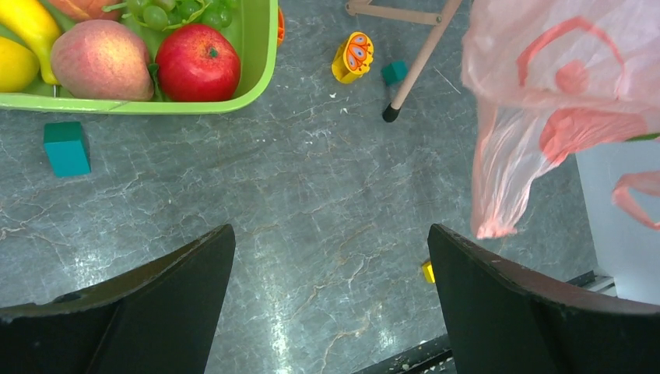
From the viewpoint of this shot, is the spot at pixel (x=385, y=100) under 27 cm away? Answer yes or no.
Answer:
No
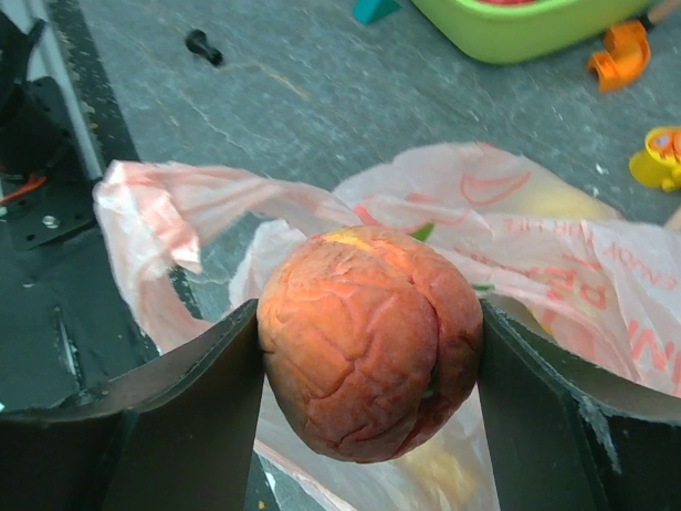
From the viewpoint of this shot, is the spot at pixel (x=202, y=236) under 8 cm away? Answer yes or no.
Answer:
No
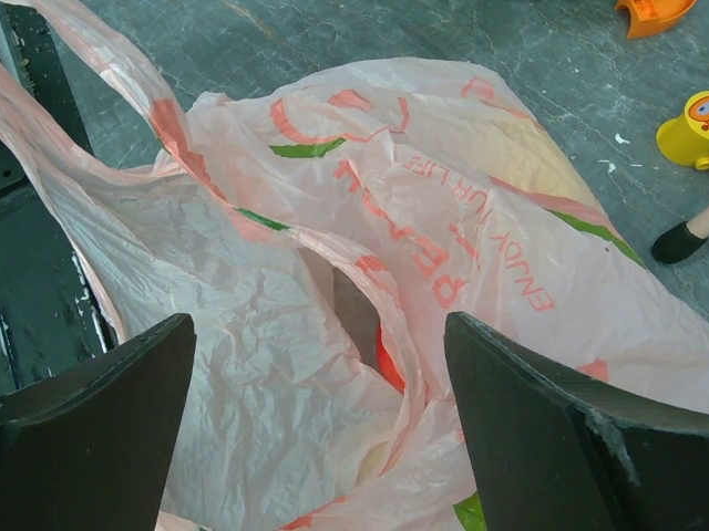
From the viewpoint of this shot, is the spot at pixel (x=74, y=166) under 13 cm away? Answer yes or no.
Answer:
No
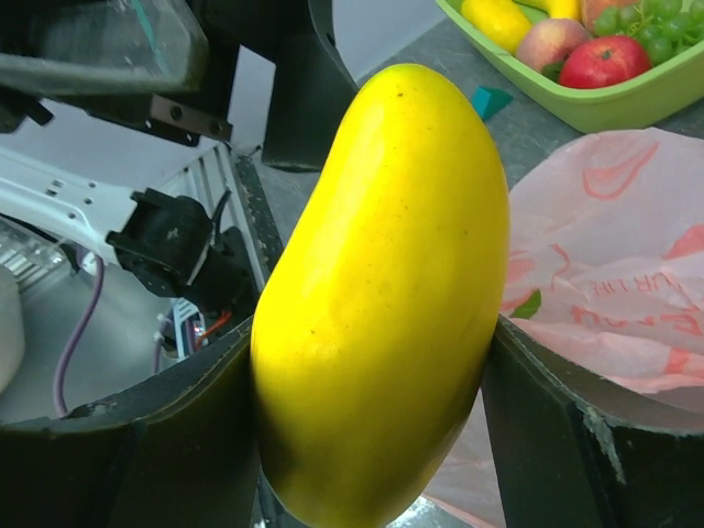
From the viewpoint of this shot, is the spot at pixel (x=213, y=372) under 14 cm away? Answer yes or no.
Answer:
Yes
